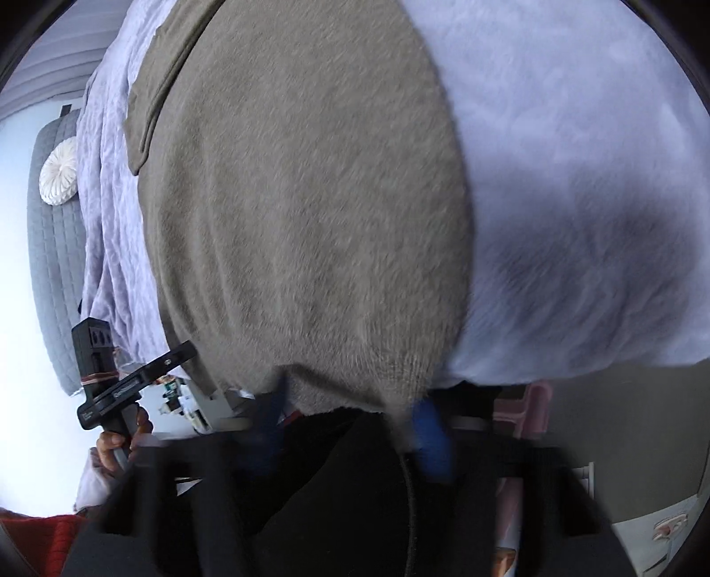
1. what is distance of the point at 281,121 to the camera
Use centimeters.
Depth: 8.7 centimeters.
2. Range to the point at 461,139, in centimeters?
It's about 5.9 centimeters away.
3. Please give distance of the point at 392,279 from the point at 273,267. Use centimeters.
About 5.7 centimeters, straight-line.
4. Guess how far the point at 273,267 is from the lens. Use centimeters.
11.2 centimeters or so.
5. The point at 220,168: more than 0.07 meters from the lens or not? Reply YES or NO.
YES
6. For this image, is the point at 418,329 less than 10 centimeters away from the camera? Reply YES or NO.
YES
